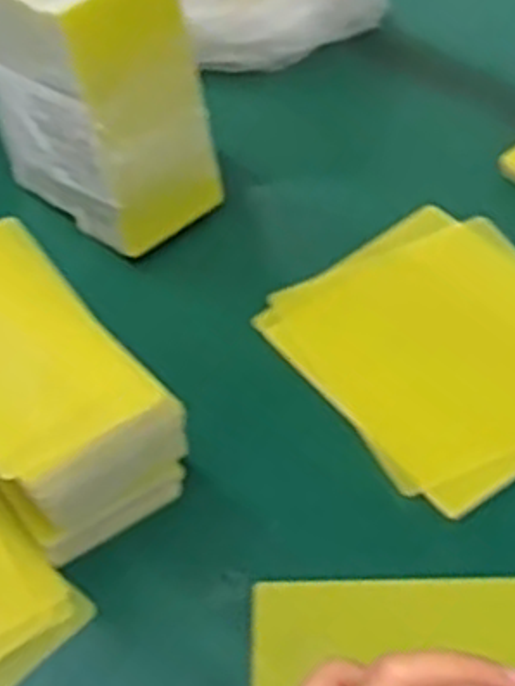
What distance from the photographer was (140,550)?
1.536ft

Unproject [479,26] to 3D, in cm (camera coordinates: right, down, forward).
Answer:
(14.9, -21.2, 72.7)

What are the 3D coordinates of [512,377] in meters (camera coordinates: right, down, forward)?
(0.125, 0.017, 0.520)

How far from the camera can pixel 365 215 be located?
609mm

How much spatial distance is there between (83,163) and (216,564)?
0.222 m

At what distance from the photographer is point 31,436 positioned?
0.421m

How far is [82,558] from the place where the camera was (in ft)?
1.523

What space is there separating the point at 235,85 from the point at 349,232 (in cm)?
14.9

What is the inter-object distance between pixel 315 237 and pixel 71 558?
23.3 centimetres

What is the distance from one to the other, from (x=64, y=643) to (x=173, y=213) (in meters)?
0.245

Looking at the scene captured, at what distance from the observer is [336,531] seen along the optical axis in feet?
1.538

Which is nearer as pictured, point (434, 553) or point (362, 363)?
point (434, 553)

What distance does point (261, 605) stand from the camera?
44.7 cm

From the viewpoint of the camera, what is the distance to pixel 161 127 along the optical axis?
21.98 inches

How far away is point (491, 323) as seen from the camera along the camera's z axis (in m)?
0.543

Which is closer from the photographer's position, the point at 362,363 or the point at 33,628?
the point at 33,628

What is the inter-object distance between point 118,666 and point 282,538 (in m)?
0.091

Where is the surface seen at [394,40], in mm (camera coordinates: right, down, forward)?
(91, -200, 719)

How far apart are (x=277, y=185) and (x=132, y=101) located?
113 mm

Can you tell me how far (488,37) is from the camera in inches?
28.34
